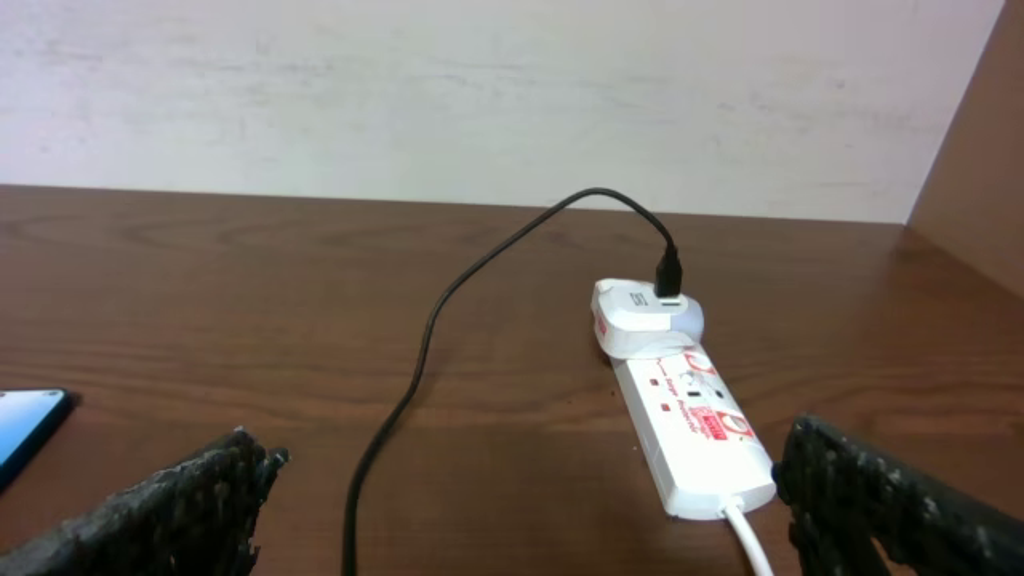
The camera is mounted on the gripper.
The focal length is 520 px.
Suppose the phone and the white adapter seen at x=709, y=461 swapped spots. In the image, which side of the phone would the white adapter then be on: right or left?
left
In an unaltered print of this photo, which half, left or right, should you tell a friend to check for the white adapter?
right
To move the phone away from the middle of the image, do I slide it left or right?
left
